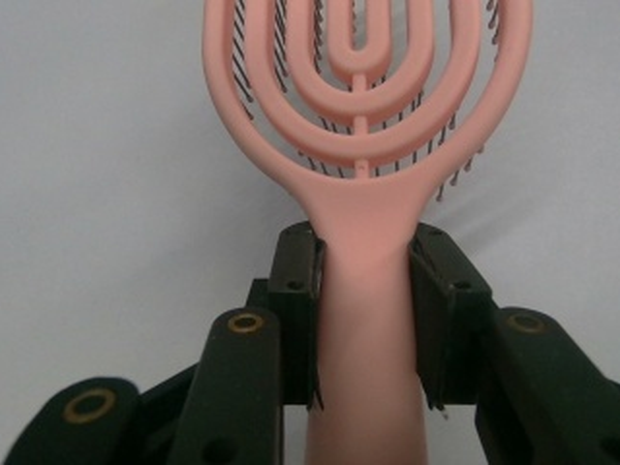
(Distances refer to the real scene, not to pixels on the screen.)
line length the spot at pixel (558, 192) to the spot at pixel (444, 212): 0.042 m
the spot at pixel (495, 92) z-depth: 0.081 m
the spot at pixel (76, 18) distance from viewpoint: 0.198 m
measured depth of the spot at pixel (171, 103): 0.177 m
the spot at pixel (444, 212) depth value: 0.150 m
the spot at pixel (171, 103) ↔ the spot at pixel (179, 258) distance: 0.069 m
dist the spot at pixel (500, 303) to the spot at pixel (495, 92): 0.081 m
